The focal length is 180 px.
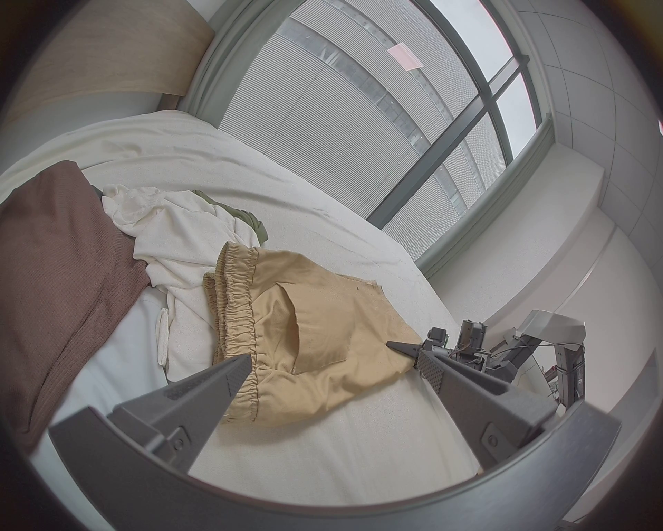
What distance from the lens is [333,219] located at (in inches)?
28.92

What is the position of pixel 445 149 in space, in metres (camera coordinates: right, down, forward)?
(0.884, -0.903, 1.082)

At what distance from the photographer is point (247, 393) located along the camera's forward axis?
0.114m

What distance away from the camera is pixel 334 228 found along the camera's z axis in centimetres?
67.0

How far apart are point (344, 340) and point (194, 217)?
266mm

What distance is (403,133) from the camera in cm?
108.5

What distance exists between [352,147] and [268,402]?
4.419 feet

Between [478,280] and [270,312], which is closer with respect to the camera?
[270,312]

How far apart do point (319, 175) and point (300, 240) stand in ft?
2.962

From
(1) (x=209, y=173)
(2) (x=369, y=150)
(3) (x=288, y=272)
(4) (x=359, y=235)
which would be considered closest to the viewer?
(3) (x=288, y=272)

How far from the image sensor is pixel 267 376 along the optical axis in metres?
0.135

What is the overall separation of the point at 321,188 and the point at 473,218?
59.65 inches

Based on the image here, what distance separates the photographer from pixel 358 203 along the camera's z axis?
1389 millimetres

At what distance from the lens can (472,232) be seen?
1.585m

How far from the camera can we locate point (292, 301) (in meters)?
0.200

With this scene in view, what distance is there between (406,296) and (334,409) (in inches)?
21.84

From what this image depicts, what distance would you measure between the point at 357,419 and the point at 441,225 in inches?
73.10

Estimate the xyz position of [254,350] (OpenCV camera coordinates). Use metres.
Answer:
(-0.066, 0.072, 0.138)

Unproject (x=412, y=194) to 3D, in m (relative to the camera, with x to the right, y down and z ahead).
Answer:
(0.651, -0.574, 1.309)

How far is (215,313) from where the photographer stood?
5.93 inches

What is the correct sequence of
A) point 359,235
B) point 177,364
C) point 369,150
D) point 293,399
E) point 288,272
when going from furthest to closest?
point 369,150 → point 359,235 → point 288,272 → point 293,399 → point 177,364

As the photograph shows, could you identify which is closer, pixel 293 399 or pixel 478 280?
pixel 293 399
